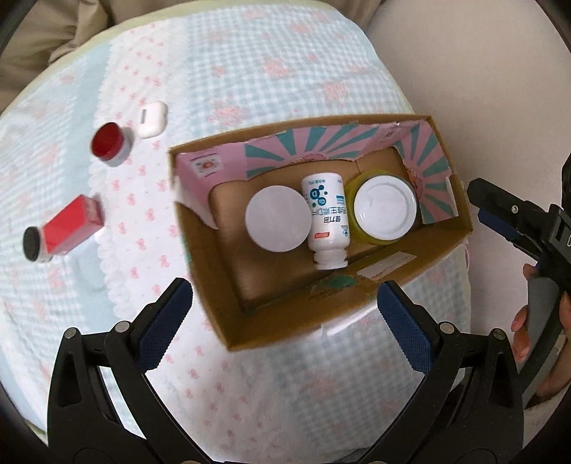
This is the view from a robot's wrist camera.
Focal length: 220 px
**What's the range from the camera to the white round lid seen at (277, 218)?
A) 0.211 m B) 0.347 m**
A)

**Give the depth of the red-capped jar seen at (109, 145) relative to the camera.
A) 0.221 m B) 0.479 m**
A)

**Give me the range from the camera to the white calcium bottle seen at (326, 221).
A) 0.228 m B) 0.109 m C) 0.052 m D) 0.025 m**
A)

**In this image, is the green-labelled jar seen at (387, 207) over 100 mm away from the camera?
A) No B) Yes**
B)

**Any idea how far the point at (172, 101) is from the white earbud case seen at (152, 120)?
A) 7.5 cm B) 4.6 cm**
B)

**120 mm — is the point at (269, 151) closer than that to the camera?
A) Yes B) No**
B)

